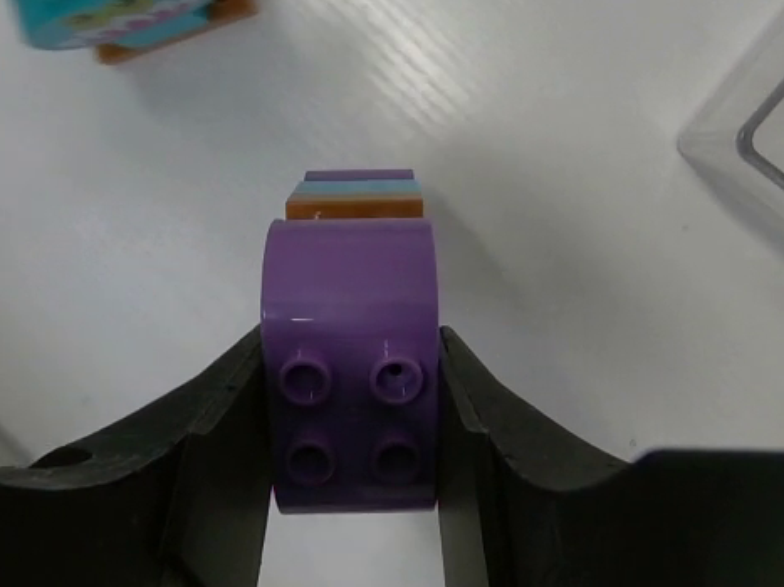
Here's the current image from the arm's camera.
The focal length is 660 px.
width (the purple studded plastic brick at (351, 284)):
30 millimeters
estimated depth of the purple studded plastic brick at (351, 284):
117 millimeters
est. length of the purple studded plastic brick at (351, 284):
55 millimeters
